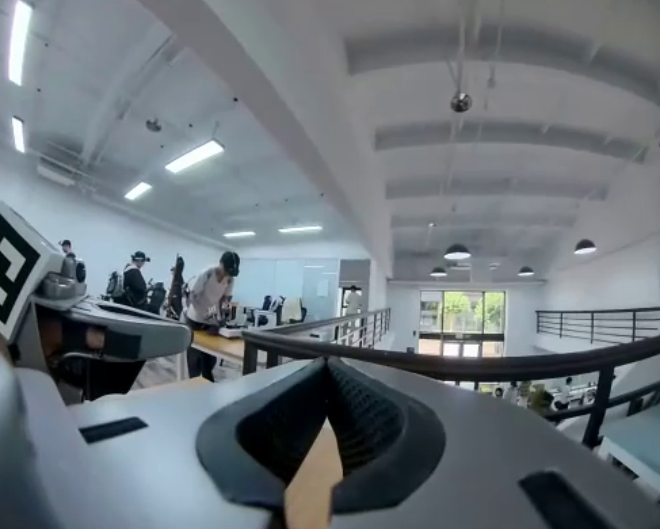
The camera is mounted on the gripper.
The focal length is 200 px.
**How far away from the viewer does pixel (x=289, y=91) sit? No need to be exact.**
1.0 m.

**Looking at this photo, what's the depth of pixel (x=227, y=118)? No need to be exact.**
2.6 m.

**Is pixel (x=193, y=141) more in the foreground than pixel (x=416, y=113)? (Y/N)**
N.

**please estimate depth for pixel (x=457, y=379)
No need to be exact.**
0.6 m.

